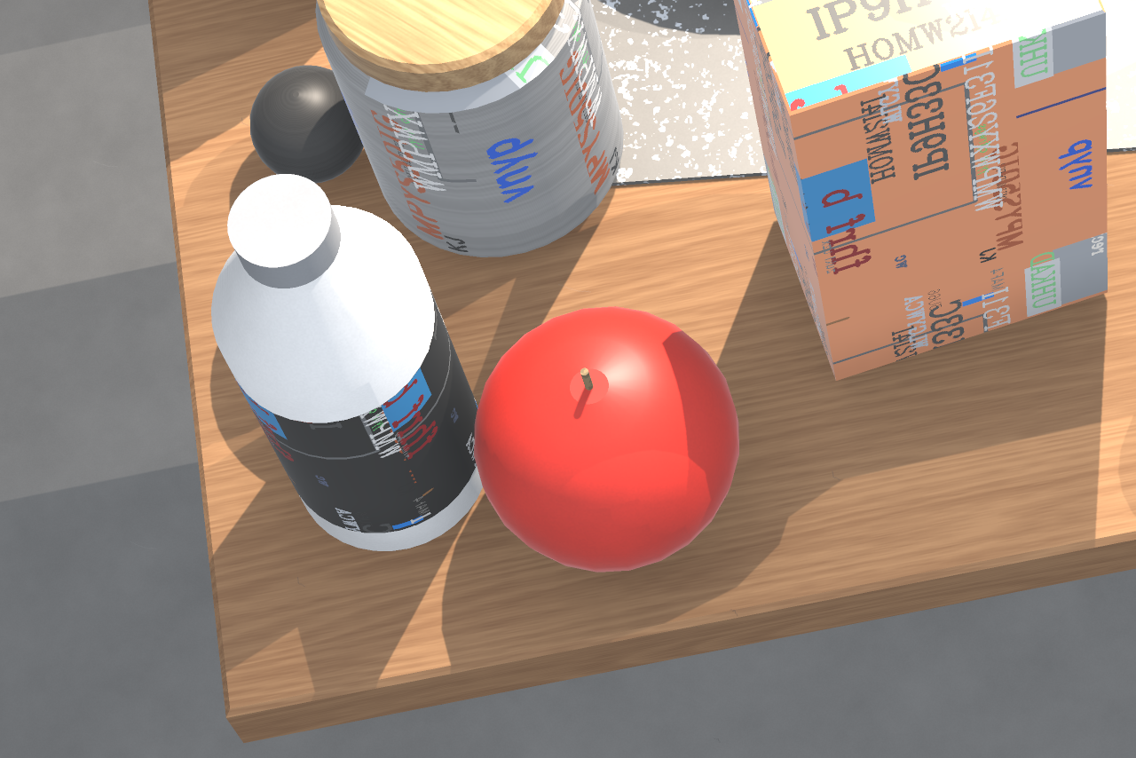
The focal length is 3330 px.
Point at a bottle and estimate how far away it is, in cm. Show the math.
Location: (346, 366)
Edge pixels: (251, 407), (439, 312)
Apparent size = sqrt((439 - 251)^2 + (407 - 312)^2) = 211 px
Physical size ≈ 6.3 cm
Depth = focal length * physical size / apparent size = 3330 * 6.3 / 211 = 99.4 cm
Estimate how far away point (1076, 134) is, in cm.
97.4
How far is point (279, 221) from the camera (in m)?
0.938
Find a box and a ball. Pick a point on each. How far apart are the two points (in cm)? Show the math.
Box: at (932, 162), depth ≈ 96.4 cm
Ball: at (304, 125), depth ≈ 110.2 cm
Gap across the image ≈ 19.4 cm
Depth gap = 110.2 - 96.4 = 13.8 cm
Total distance = sqrt(gap across the image^2 + depth gap^2) = sqrt(19.4^2 + 13.8^2) = 23.8 cm
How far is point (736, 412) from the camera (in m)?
1.029
